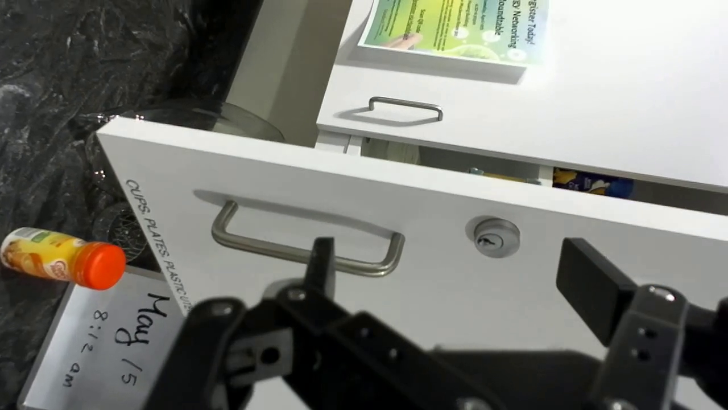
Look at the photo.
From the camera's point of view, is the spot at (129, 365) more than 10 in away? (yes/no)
yes
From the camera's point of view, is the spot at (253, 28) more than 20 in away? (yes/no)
yes
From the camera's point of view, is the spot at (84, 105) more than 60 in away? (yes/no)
no
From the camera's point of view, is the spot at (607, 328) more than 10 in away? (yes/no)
no
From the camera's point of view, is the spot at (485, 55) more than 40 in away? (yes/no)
no
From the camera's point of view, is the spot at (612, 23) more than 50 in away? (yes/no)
no
